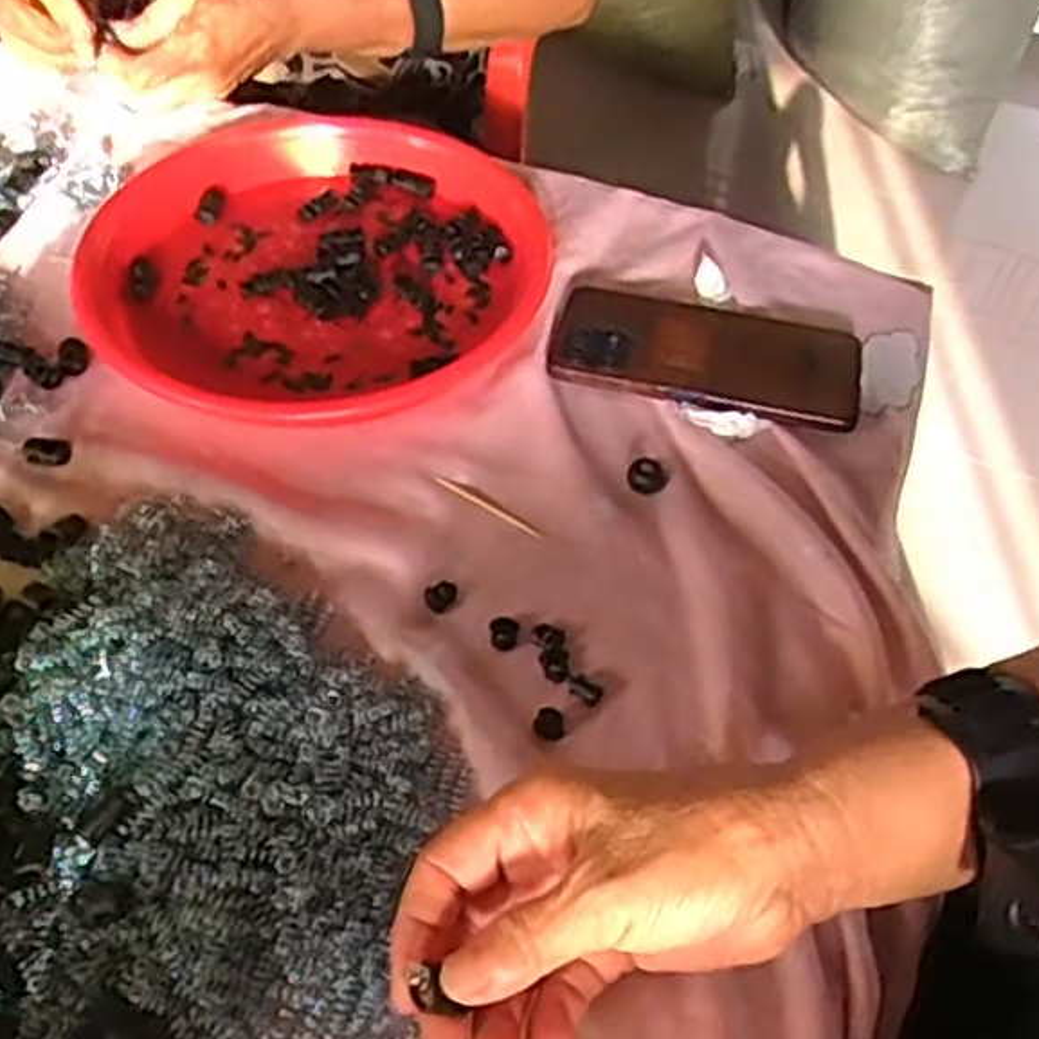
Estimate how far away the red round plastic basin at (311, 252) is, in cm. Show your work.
Edges: (73, 257), (547, 289)
True span across the line of sight: about 27.1 cm
Span in the image = sqrt((547 - 73)^2 + (289 - 257)^2) = 475 px
Focal length: about 1030 px
Depth = focal length * true span / span in the image = 1030 * 27.1 / 475 = 58.8 cm
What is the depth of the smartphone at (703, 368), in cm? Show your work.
Edges: (551, 329), (861, 384)
True span across the line of sight: about 17.1 cm
Span in the image = sqrt((861 - 551)^2 + (384 - 329)^2) = 315 px
Depth = focal length * true span / span in the image = 1030 * 17.1 / 315 = 55.9 cm
